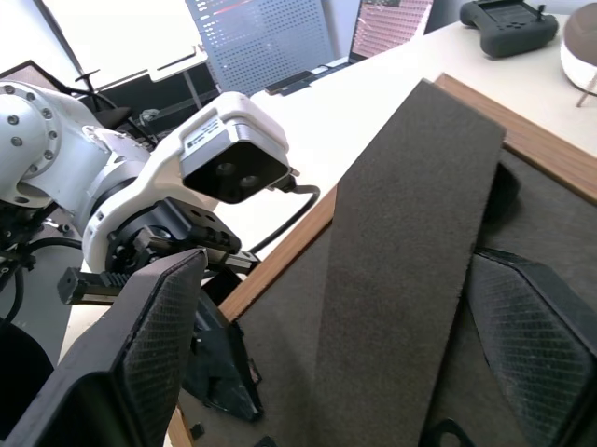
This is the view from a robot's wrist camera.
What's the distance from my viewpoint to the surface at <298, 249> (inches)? Depth: 5.4 in.
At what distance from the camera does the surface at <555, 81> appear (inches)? About 15.9 in from the camera.
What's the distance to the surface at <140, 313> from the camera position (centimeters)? Approximately 6.7 cm.
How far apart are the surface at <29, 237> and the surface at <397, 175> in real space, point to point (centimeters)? Somewhere around 25.2 cm.
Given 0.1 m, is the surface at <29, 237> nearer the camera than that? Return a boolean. false
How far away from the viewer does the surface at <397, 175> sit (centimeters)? Roughly 10.6 cm from the viewpoint.
